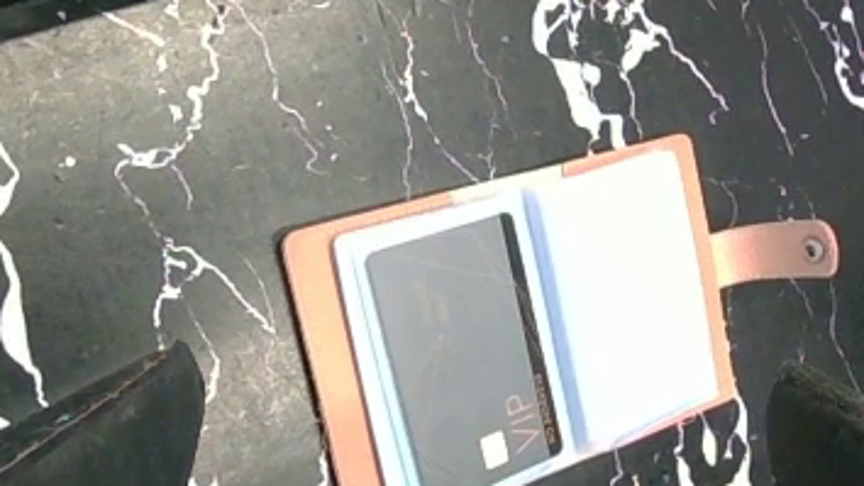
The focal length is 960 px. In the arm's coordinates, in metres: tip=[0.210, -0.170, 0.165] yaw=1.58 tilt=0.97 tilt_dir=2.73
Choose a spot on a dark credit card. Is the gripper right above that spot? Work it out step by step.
Dark credit card: pixel (450, 291)
Spot straight below the gripper: (223, 305)
Offset right in the picture ≈ 0.068 m
Offset up in the picture ≈ 0.002 m
Picture right, in the arm's axes = (cos(yaw), sin(yaw)) = (cos(1.58), sin(1.58)) = (-0.009, 1.000)
Picture up, in the arm's axes = (-sin(yaw), cos(yaw)) = (-1.000, -0.009)
Move = offset right × picture right + offset up × picture up = 0.068 × (-0.009, 1.000) + 0.002 × (-1.000, -0.009) = (-0.003, 0.068) m
New position = tip + move = (0.210, -0.170) + (-0.003, 0.068) = (0.207, -0.102) m
Length of the move = √((-0.003)² + 0.068²) = 0.068 m
Lined up (within 0.02 m)? 0.068 ≥ 0.02, so no
